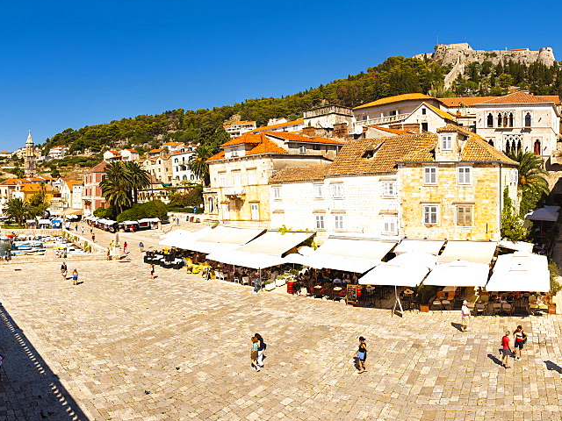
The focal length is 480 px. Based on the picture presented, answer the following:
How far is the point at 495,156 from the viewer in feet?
88.8

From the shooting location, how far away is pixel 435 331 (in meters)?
19.2

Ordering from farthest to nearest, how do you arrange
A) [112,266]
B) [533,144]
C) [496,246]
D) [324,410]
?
1. [533,144]
2. [112,266]
3. [496,246]
4. [324,410]

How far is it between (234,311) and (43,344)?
27.5 ft

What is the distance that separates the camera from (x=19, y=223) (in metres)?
73.1

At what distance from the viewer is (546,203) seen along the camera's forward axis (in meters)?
46.4

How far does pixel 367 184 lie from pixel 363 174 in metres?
0.65

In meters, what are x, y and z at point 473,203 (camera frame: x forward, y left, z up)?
(26.82, -10.13, 0.40)

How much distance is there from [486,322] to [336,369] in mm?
8018

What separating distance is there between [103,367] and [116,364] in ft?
1.46

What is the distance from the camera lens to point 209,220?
164 feet

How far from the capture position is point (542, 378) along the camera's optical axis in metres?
15.0

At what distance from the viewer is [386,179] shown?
28707 millimetres

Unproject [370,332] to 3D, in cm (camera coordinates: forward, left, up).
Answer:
(1899, -337, -472)

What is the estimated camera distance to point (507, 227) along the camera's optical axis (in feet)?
89.8

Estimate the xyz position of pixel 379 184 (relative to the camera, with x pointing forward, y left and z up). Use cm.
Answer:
(2910, -573, 153)

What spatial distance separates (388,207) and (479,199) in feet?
15.5

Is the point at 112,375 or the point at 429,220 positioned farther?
the point at 429,220

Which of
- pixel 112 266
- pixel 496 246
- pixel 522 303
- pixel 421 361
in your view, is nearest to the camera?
pixel 421 361

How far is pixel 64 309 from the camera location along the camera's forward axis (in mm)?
22026

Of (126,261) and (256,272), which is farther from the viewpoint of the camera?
(126,261)

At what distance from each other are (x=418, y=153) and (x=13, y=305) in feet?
76.0

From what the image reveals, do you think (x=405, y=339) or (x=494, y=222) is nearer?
(x=405, y=339)
